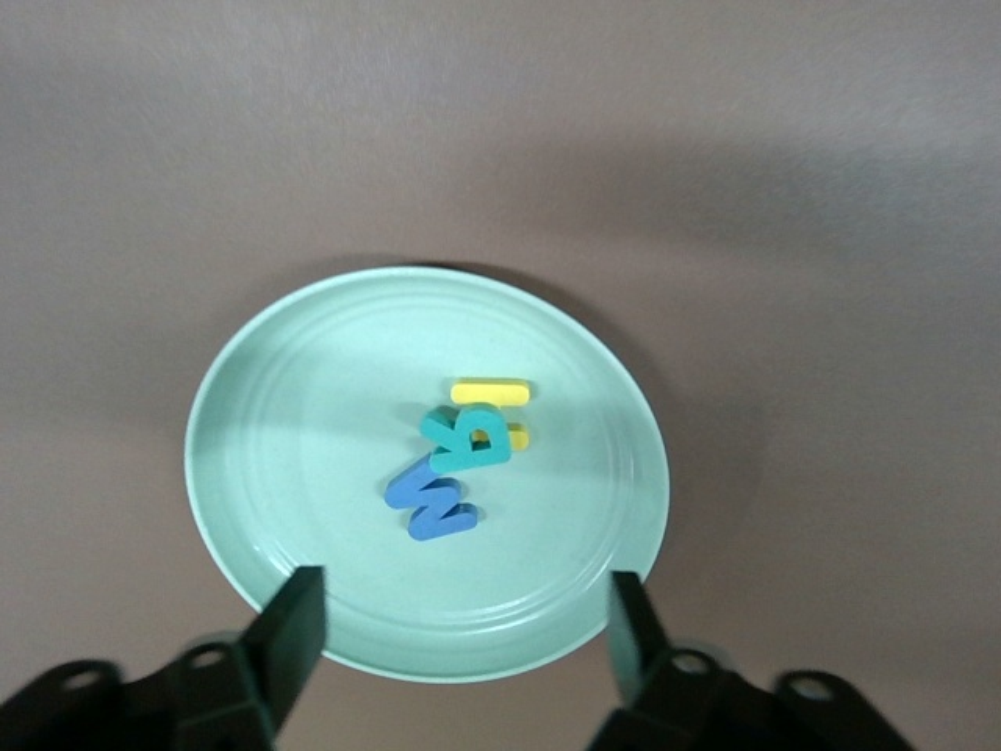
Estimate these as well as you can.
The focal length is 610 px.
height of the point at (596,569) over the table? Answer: 16 mm
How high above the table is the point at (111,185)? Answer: 0 mm
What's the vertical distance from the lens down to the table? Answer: 238 mm
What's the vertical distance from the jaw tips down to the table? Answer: 110 mm
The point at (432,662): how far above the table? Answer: 21 mm
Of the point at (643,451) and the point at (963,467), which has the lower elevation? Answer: The point at (963,467)
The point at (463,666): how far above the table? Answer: 22 mm
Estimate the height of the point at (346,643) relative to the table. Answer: 20 mm
